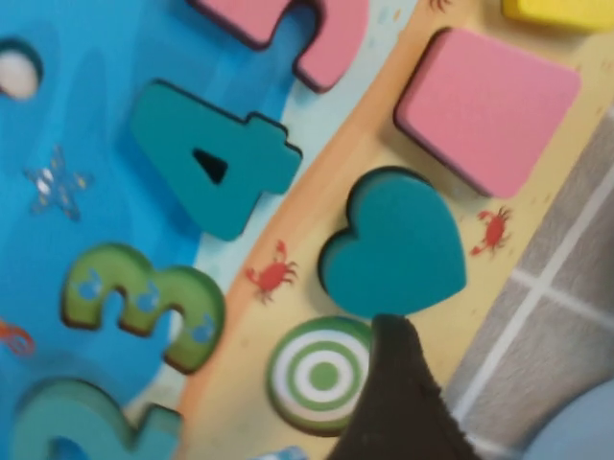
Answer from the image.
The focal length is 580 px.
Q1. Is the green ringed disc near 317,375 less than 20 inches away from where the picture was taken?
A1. Yes.

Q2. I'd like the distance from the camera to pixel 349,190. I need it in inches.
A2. 5.5 inches or so.

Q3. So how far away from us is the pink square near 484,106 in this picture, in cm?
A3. The pink square near 484,106 sits about 13.0 centimeters away.

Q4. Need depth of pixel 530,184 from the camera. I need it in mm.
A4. I'd estimate 143 millimeters.

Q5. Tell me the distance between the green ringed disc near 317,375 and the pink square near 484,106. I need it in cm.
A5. I get 7.9 centimeters.

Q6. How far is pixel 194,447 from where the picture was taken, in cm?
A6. Depth: 15.6 centimeters.

